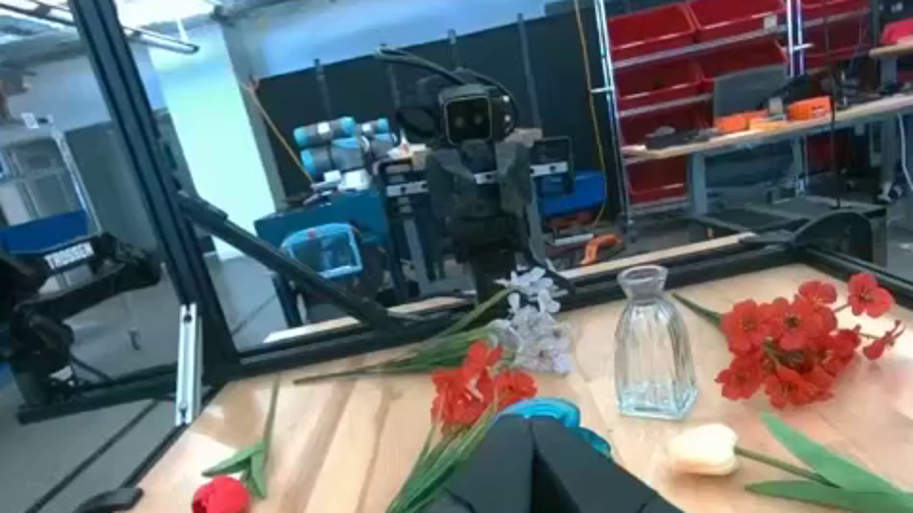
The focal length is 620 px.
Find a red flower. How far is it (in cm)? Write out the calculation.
Location: (221, 500)
Edges: (194, 498), (249, 498)
Apparent size = 249 - 194 = 55 px
Actual size: about 3.9 cm
Depth = focal length * actual size / apparent size = 620 * 3.9 / 55 = 44.0 cm
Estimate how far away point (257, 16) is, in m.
4.935
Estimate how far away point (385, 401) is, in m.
0.620
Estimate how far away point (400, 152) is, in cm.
294.5
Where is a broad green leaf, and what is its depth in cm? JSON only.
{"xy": [887, 506], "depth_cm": 32.7}
